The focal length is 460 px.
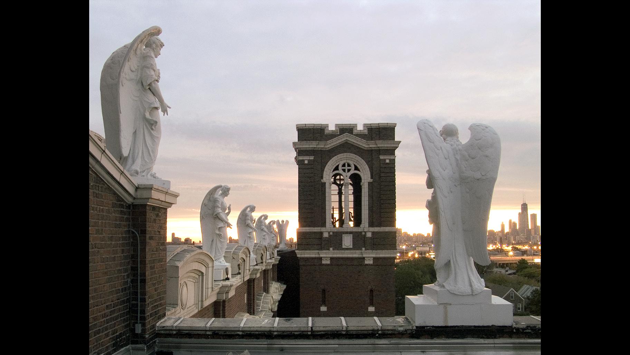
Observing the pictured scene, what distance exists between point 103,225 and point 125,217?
1.62 feet

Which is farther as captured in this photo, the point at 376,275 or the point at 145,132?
the point at 376,275

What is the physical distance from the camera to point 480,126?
5562mm

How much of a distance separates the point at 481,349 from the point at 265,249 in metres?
17.4

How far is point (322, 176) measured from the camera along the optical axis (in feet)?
87.5

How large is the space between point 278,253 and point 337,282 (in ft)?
35.6

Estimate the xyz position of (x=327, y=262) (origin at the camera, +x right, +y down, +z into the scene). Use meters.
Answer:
(0.70, 4.85, 26.34)

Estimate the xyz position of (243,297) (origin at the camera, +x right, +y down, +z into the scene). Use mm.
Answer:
(-2268, 3798, 14648)

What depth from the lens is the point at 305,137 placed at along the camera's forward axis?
88.2ft

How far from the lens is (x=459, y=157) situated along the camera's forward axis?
566cm

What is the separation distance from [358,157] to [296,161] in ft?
11.7

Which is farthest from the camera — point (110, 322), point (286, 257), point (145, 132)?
point (286, 257)

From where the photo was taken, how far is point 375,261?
1030 inches

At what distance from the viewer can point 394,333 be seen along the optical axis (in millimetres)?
5590

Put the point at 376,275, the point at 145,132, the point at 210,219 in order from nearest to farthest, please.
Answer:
the point at 145,132, the point at 210,219, the point at 376,275

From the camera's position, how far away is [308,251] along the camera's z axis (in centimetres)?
2645

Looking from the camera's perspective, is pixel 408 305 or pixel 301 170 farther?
pixel 301 170

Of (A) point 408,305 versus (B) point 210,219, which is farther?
(B) point 210,219

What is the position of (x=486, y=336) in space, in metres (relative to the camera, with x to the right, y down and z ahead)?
(2.07, 1.91, 5.59)

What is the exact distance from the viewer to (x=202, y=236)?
11586mm

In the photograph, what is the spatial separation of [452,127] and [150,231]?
3968 millimetres

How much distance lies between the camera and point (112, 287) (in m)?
4.83

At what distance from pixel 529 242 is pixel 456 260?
9.12 feet
